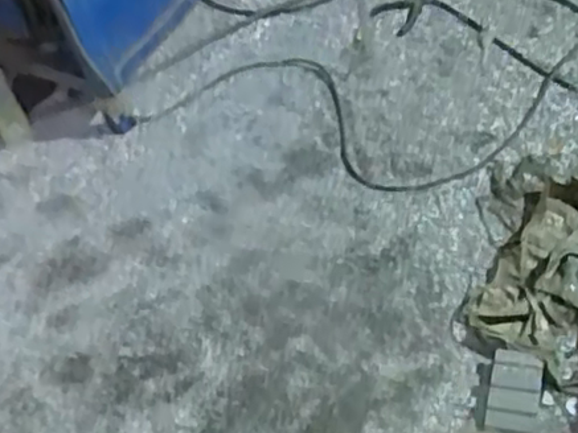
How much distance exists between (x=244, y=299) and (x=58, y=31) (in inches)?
22.87

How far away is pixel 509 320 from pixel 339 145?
1.532 ft

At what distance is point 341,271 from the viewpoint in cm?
138.5

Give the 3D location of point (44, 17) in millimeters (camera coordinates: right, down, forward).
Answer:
(-417, -343, 1541)

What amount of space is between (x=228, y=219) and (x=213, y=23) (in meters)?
0.482

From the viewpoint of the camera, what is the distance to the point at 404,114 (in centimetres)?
156.8

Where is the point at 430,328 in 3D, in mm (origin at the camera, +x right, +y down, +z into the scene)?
(217, 171, 1300)

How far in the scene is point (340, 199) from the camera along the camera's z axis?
1475 mm

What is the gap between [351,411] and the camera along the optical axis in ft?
4.037

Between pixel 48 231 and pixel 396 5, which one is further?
pixel 396 5

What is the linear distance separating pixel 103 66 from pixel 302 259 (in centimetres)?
47.6

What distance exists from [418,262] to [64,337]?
1.868ft

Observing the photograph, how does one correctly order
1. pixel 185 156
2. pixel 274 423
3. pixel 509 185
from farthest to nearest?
pixel 185 156, pixel 509 185, pixel 274 423

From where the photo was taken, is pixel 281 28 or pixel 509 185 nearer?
pixel 509 185

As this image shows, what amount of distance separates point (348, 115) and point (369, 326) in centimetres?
45.2

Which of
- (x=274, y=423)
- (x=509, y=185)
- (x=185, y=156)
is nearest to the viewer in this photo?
(x=274, y=423)

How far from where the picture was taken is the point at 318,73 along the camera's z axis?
164.0 centimetres

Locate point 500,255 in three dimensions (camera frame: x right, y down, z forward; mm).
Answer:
(340, 63, 1357)

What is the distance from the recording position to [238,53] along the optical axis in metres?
1.707

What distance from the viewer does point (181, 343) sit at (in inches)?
53.60

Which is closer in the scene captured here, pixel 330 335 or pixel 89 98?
pixel 330 335

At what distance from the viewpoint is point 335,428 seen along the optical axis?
1.224 m

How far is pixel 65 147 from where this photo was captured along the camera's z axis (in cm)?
163.4
